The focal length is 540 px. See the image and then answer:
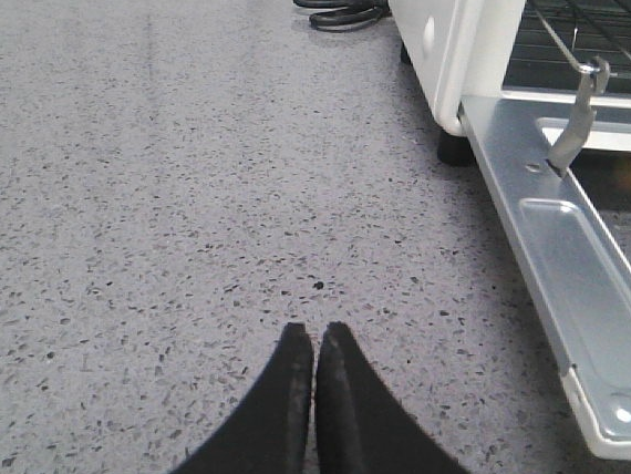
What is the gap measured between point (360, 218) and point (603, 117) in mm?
117

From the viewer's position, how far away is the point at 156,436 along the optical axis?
15.5 centimetres

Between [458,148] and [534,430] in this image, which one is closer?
[534,430]

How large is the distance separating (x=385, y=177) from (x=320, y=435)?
0.594ft

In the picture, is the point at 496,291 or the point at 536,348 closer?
the point at 536,348

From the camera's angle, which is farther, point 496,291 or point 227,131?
point 227,131

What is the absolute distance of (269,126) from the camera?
30.4cm

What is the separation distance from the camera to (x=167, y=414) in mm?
160

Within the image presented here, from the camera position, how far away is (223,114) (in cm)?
31.2

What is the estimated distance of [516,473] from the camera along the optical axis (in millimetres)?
152

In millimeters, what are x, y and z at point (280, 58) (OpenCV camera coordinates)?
(-25, -130, 391)

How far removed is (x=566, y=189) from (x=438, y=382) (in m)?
0.080

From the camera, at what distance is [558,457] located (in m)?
0.156

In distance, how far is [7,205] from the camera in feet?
0.766

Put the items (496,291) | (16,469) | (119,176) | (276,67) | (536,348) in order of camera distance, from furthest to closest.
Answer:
(276,67)
(119,176)
(496,291)
(536,348)
(16,469)

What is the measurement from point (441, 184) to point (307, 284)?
0.098 meters

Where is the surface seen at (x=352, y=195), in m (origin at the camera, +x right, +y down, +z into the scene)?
(0.017, -0.019, 0.253)

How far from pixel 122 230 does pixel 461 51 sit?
6.25 inches

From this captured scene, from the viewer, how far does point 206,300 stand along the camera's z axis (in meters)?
0.195

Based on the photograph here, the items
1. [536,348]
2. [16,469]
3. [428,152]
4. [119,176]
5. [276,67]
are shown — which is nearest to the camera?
[16,469]

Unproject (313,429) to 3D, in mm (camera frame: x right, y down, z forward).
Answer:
(0, 46, 135)

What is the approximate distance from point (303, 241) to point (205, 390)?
77 millimetres

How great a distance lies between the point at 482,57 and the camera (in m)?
0.231
